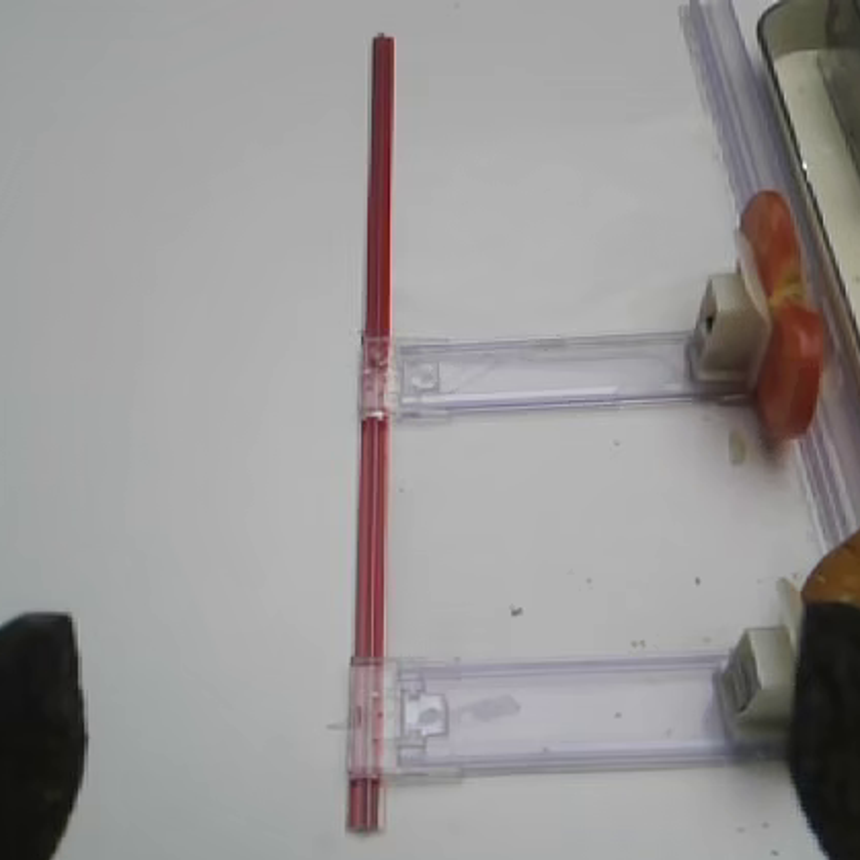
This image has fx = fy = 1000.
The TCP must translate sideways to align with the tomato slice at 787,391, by 0.122 m right.
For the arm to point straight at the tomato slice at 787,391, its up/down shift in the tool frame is 0.038 m down.
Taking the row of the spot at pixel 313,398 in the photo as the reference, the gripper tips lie below it.
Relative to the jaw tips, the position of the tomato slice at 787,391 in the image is higher.
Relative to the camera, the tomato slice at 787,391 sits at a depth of 0.344 m.
